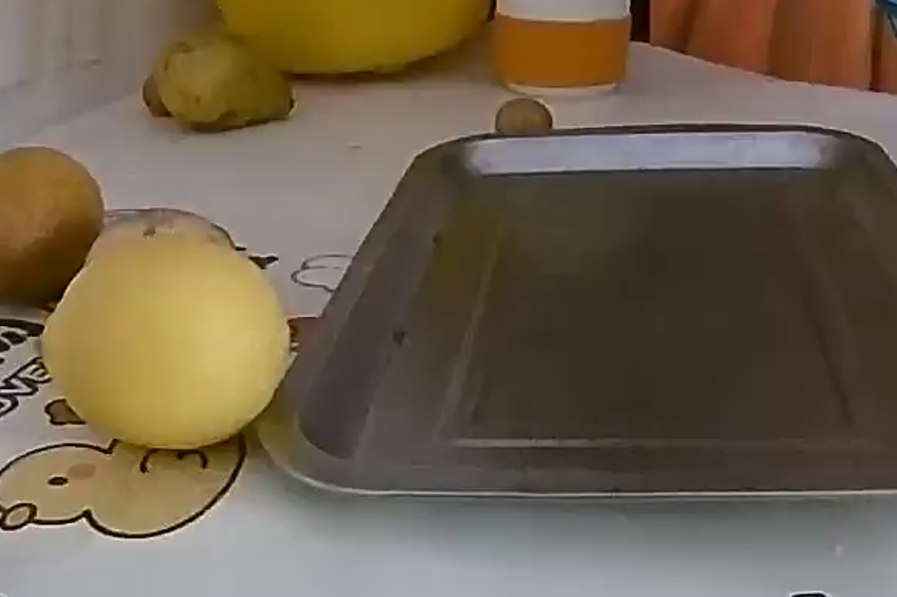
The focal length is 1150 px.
The metal tray sits 37.4 cm from the camera.
Measured across, the round yellow fruit seen at <165, 340> comes to 5.9 cm.
In the real scene, the metal tray seen at <593, 313> and the round yellow fruit seen at <165, 340> are separated by 15.5 cm, point to point.
Comparing the yellow bowl with the round yellow fruit seen at <165, 340>, the object at greater depth is the yellow bowl.
